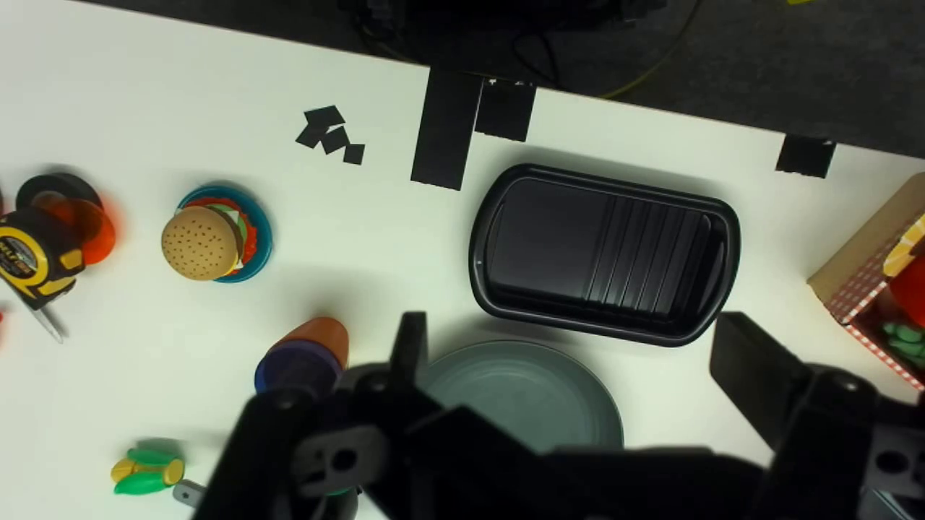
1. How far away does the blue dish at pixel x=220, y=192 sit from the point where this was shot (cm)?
roughly 51.0 centimetres
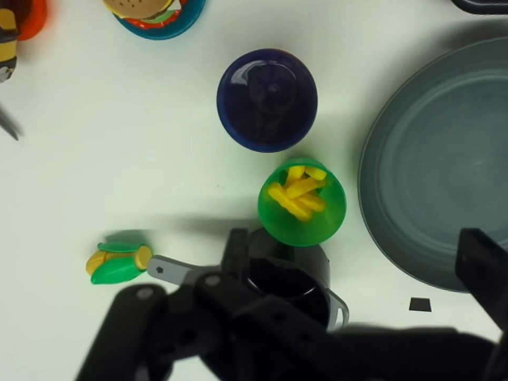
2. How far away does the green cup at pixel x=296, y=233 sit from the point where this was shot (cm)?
roughly 35.9 centimetres
